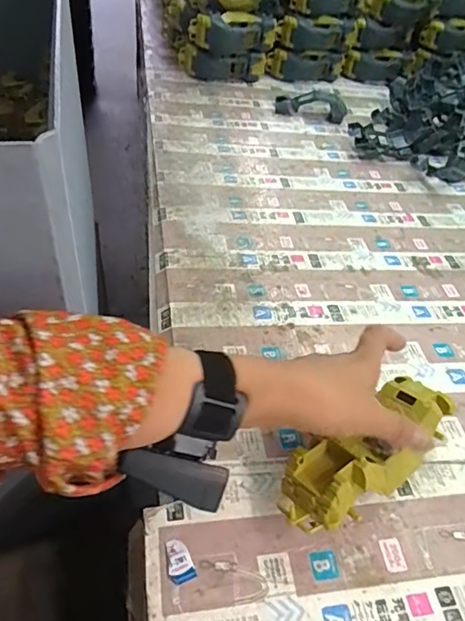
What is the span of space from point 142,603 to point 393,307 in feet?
1.313

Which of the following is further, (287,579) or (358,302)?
(358,302)

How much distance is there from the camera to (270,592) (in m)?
0.347

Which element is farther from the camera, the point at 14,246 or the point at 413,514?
the point at 413,514

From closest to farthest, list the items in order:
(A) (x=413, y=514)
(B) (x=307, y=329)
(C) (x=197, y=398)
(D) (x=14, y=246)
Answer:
(C) (x=197, y=398), (D) (x=14, y=246), (A) (x=413, y=514), (B) (x=307, y=329)

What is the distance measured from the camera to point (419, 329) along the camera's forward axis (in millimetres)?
551

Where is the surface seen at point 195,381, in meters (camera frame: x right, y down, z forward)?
(-0.022, 0.043, 0.296)

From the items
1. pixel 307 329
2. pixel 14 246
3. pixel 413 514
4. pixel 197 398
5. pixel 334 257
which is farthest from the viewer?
pixel 334 257

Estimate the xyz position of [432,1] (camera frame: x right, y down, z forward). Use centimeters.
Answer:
(44.3, -68.6, 109.2)

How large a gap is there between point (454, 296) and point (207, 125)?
0.531 meters

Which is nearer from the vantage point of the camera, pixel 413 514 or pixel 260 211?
pixel 413 514

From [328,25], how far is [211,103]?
0.333 metres

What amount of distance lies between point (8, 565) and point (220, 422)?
32.8 centimetres

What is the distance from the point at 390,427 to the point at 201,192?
47.2 centimetres

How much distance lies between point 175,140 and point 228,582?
0.683 meters

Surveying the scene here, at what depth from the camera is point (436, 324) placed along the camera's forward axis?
0.563m

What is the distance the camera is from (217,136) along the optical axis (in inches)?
33.77

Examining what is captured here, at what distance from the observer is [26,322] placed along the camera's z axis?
276mm

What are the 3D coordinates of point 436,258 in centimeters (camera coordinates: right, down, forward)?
(27.2, -6.9, 65.8)

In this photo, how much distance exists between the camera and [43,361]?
25.7 cm

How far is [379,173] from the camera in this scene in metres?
0.822

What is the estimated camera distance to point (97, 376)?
0.872 ft

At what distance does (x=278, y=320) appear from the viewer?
1.764 feet
